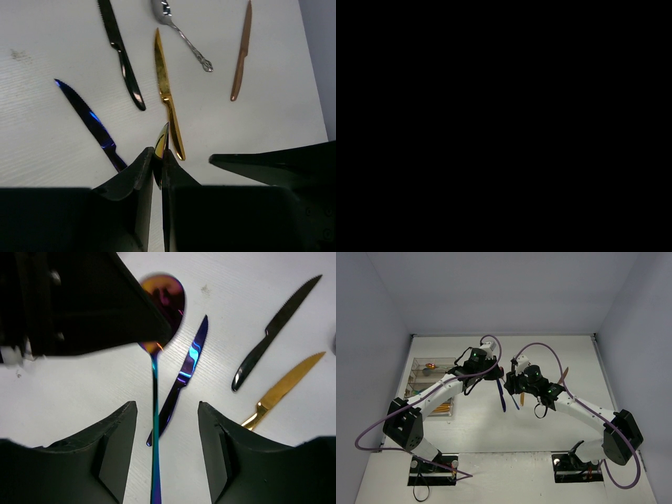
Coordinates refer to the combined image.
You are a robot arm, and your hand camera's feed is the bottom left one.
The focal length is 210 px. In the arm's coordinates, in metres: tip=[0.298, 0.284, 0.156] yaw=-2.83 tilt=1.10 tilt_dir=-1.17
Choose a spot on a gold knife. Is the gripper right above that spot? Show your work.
Gold knife: at (283, 386)
Going straight down, the gripper lands at: (186, 416)
Gap right in the image ≈ 0.132 m
Gap up in the image ≈ 0.037 m
Image right, in the arm's axes = (cos(yaw), sin(yaw)) = (cos(-2.83), sin(-2.83)) = (-0.952, -0.307)
Image up, in the arm's axes = (-sin(yaw), cos(yaw)) = (0.307, -0.952)
Move = gap right × image right + gap up × image up = 0.132 × (-0.952, -0.307) + 0.037 × (0.307, -0.952) = (-0.114, -0.076) m
Goal = tip + move = (0.298, 0.284) + (-0.114, -0.076) = (0.184, 0.208) m
Distance to move = √((-0.114)² + (-0.076)²) = 0.137 m
Lined up (within 0.02 m)? 0.137 ≥ 0.02, so no
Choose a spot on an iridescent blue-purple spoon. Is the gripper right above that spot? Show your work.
Iridescent blue-purple spoon: at (155, 388)
Going straight down, the gripper lands at: (186, 416)
Gap right in the image ≈ -0.046 m
Gap up in the image ≈ 0.042 m
Image right, in the arm's axes = (cos(yaw), sin(yaw)) = (cos(-2.83), sin(-2.83)) = (-0.952, -0.307)
Image up, in the arm's axes = (-sin(yaw), cos(yaw)) = (0.307, -0.952)
Move = gap right × image right + gap up × image up = -0.046 × (-0.952, -0.307) + 0.042 × (0.307, -0.952) = (0.057, -0.026) m
Goal = tip + move = (0.298, 0.284) + (0.057, -0.026) = (0.355, 0.258) m
Distance to move = √(0.057² + (-0.026)²) = 0.063 m
Lined up (within 0.02 m)? 0.063 ≥ 0.02, so no
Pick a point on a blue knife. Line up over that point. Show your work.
Blue knife: at (186, 365)
Going straight down, the gripper lands at: (186, 416)
Gap right in the image ≈ 0.001 m
Gap up in the image ≈ 0.075 m
Image right, in the arm's axes = (cos(yaw), sin(yaw)) = (cos(-2.83), sin(-2.83)) = (-0.952, -0.307)
Image up, in the arm's axes = (-sin(yaw), cos(yaw)) = (0.307, -0.952)
Move = gap right × image right + gap up × image up = 0.001 × (-0.952, -0.307) + 0.075 × (0.307, -0.952) = (0.022, -0.072) m
Goal = tip + move = (0.298, 0.284) + (0.022, -0.072) = (0.320, 0.212) m
Distance to move = √(0.022² + (-0.072)²) = 0.075 m
Already lined up (within 0.02 m)? 0.075 ≥ 0.02, so no
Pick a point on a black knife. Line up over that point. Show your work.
Black knife: at (262, 349)
Going straight down, the gripper lands at: (186, 416)
Gap right in the image ≈ 0.110 m
Gap up in the image ≈ 0.091 m
Image right, in the arm's axes = (cos(yaw), sin(yaw)) = (cos(-2.83), sin(-2.83)) = (-0.952, -0.307)
Image up, in the arm's axes = (-sin(yaw), cos(yaw)) = (0.307, -0.952)
Move = gap right × image right + gap up × image up = 0.110 × (-0.952, -0.307) + 0.091 × (0.307, -0.952) = (-0.077, -0.120) m
Goal = tip + move = (0.298, 0.284) + (-0.077, -0.120) = (0.221, 0.164) m
Distance to move = √((-0.077)² + (-0.120)²) = 0.143 m
Already lined up (within 0.02 m)? 0.143 ≥ 0.02, so no
